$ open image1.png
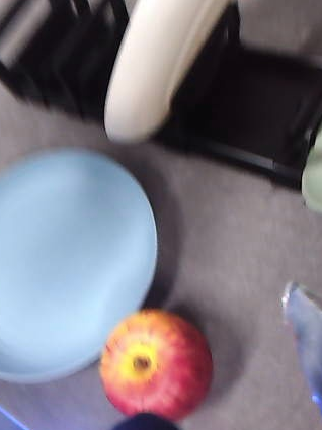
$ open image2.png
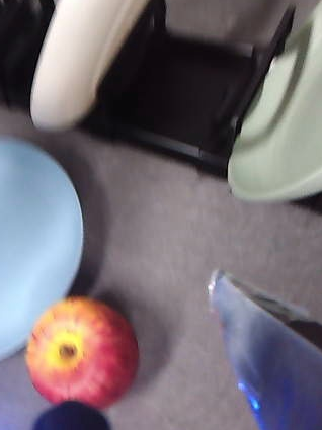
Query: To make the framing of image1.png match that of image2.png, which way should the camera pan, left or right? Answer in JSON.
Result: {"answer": "right"}
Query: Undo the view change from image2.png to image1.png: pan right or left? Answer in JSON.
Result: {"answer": "right"}
